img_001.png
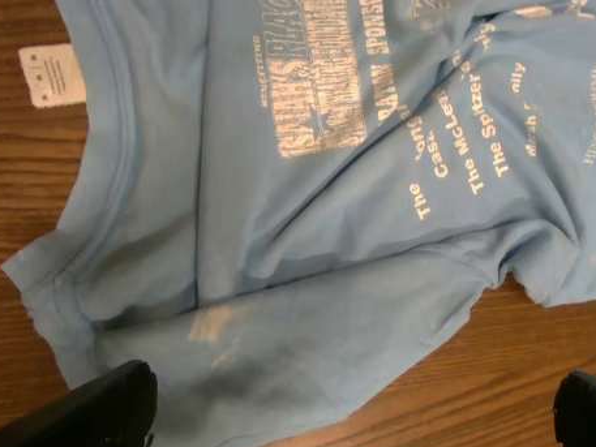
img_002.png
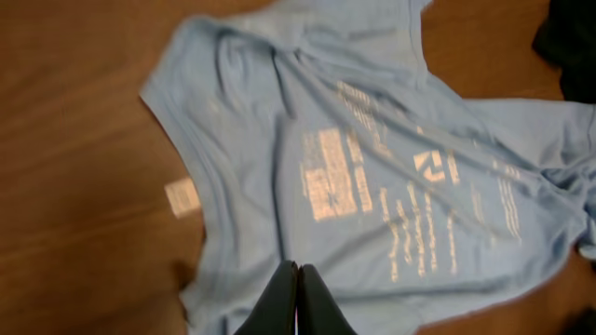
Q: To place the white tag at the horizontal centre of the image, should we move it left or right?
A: right
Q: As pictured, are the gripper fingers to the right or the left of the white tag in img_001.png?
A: right
